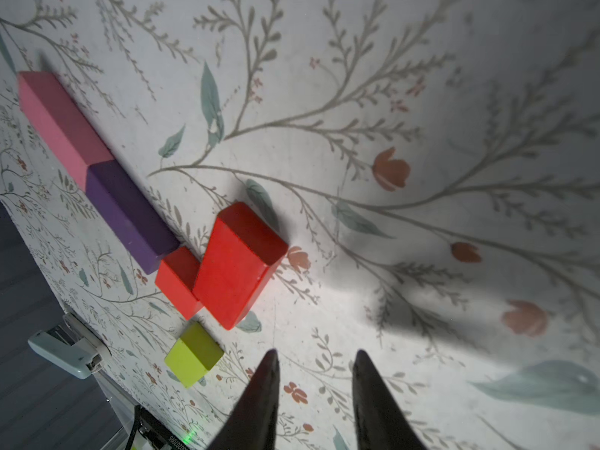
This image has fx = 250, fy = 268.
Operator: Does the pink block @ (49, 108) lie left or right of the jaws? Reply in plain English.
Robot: To center on the pink block @ (49, 108), the arm must translate left.
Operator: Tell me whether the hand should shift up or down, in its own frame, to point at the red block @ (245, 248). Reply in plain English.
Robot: To aim directly at the red block @ (245, 248), the end effector must shift, in its own frame, up.
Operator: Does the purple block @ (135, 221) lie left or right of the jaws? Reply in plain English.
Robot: To center on the purple block @ (135, 221), the arm must translate left.
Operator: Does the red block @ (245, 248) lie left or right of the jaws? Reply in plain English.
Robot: To center on the red block @ (245, 248), the arm must translate left.
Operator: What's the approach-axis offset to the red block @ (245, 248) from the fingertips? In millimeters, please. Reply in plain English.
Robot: The remaining forward travel before the fingers are even with the red block @ (245, 248) is 20 mm.
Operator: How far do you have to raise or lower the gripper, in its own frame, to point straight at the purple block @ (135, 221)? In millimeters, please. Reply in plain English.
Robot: In the gripper frame, the vertical correction needed to align with the purple block @ (135, 221) is 24 mm up.
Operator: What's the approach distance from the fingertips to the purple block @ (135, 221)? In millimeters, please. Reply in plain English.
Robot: To be level with the purple block @ (135, 221), the gripper must still advance 62 mm.
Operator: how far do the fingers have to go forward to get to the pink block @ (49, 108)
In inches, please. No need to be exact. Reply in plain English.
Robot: The along-axis distance from the fingertips to the pink block @ (49, 108) works out to 3 in.
